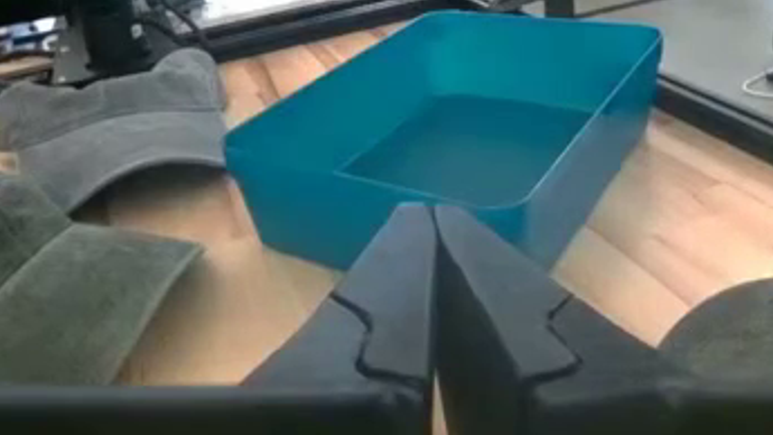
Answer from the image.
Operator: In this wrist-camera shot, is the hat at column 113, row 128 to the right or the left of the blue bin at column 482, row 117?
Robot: left
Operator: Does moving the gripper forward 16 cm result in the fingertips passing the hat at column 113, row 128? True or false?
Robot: false
